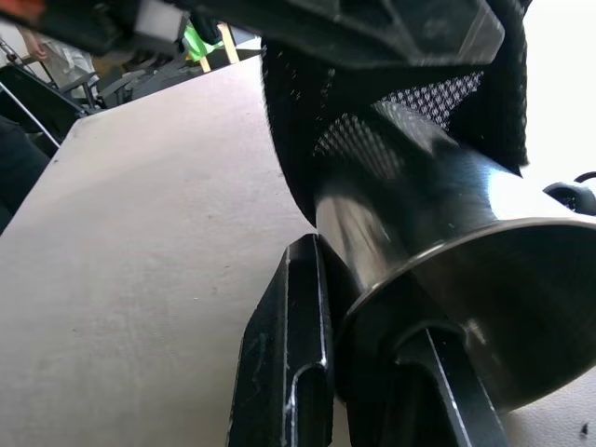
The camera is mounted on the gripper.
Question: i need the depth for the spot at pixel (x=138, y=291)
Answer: Somewhere near 154 mm.

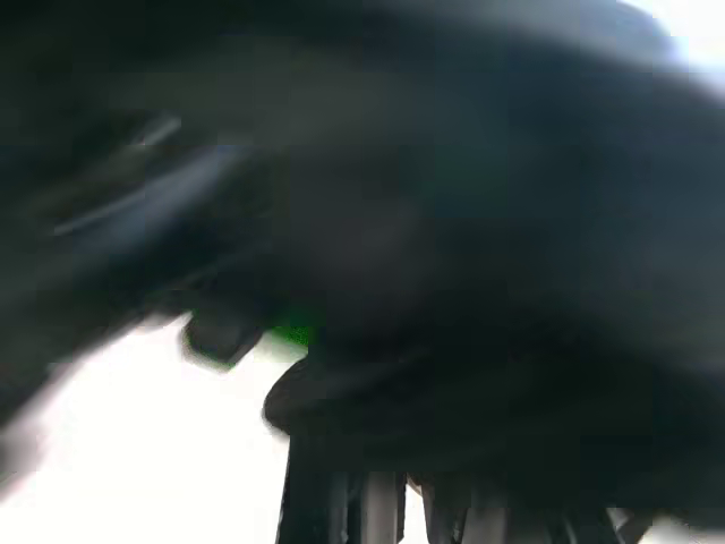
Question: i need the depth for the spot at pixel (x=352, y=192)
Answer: Somewhere near 62 mm.

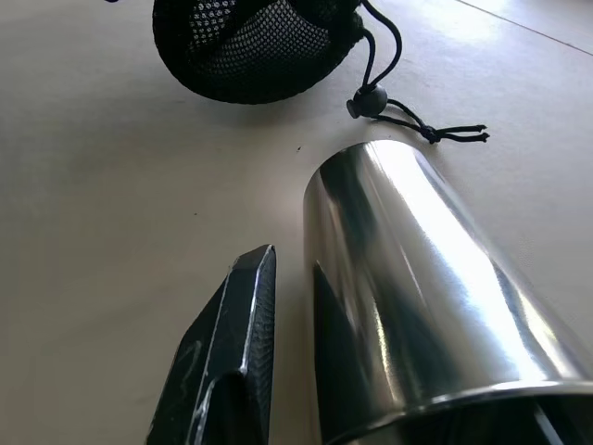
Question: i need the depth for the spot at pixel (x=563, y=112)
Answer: Somewhere near 177 mm.

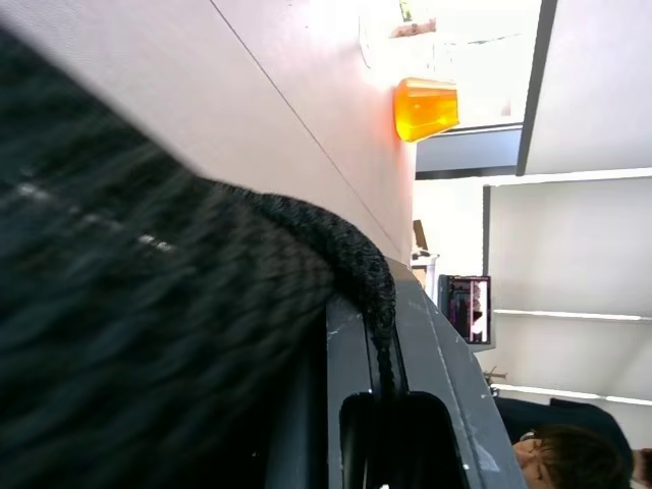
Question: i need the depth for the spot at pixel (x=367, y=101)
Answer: Somewhere near 469 mm.

